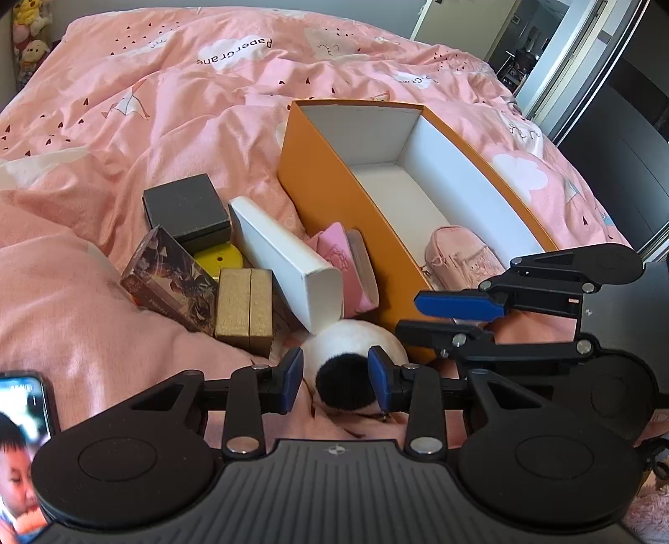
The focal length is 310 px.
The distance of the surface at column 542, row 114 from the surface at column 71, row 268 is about 2477 millimetres.
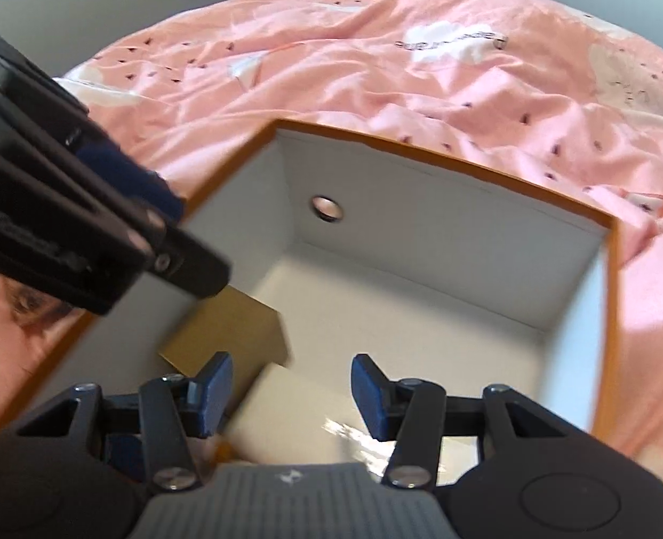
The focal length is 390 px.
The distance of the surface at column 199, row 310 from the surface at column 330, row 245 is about 123 millimetres.
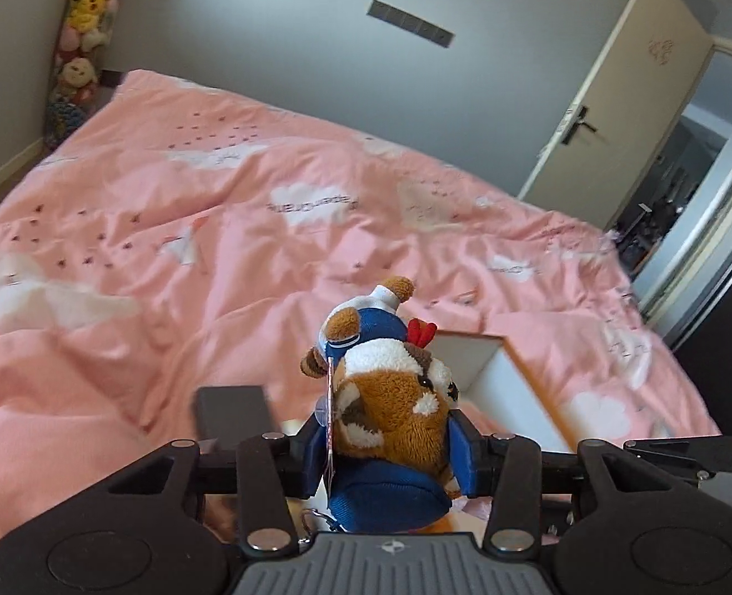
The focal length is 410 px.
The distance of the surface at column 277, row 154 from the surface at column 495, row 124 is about 1633 millimetres.
